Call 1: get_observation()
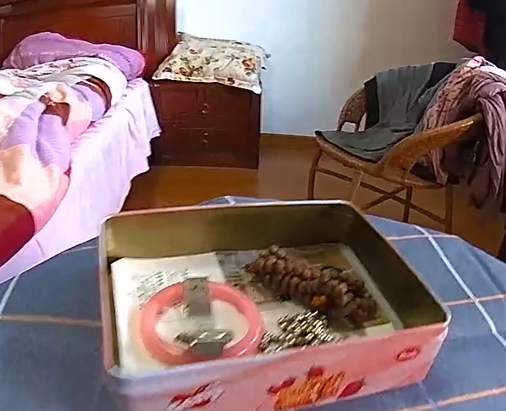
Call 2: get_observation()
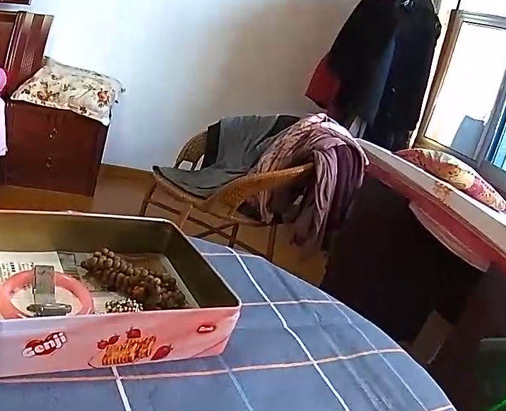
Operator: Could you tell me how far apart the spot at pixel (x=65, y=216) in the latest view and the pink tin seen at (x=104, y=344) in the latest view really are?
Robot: 0.15 m.
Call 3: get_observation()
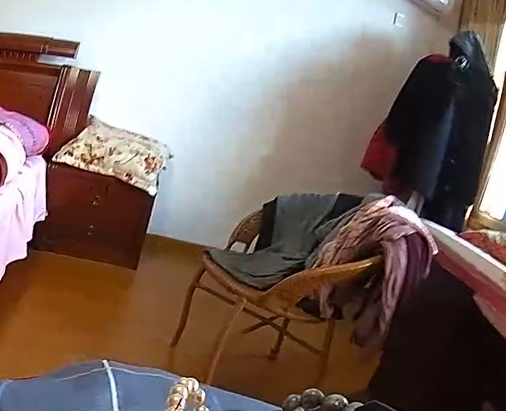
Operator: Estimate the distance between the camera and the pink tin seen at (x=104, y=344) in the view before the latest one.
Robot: 0.27 m.
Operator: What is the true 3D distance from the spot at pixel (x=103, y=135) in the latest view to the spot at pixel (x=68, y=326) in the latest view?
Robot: 1.01 m.
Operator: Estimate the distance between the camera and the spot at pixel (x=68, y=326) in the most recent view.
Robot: 1.43 m.
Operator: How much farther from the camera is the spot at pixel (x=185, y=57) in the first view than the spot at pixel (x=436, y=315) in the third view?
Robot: 0.61 m.
